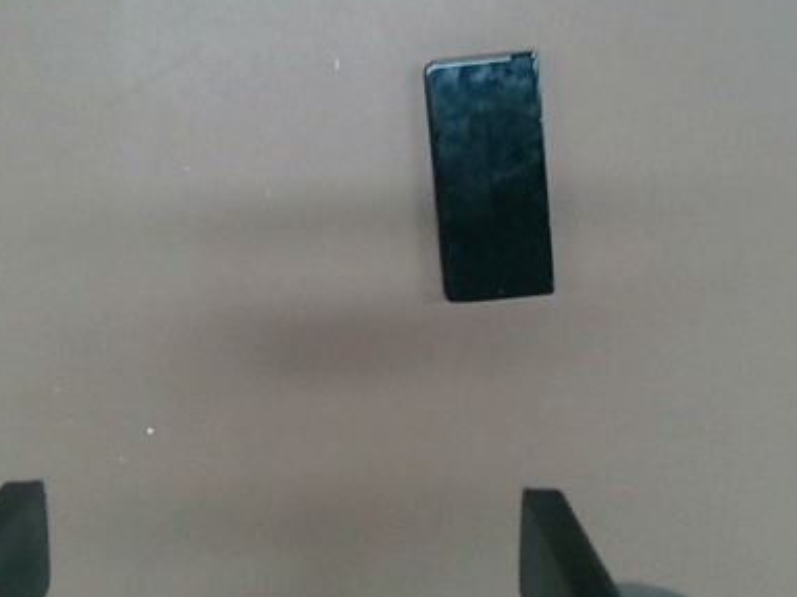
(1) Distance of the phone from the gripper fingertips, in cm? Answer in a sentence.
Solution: From the end effector fingertips to the phone it is 37.6 centimetres.
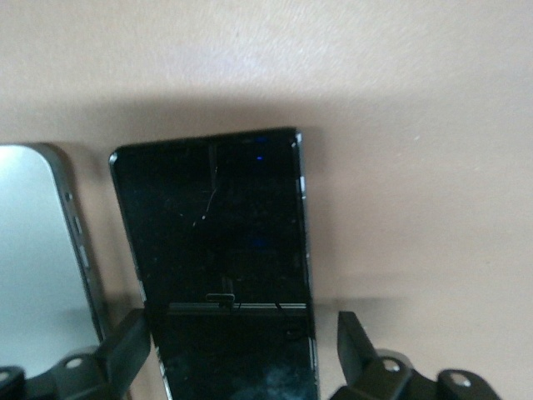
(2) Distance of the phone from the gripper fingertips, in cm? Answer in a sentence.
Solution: From the end effector fingertips to the phone it is 5.6 centimetres.
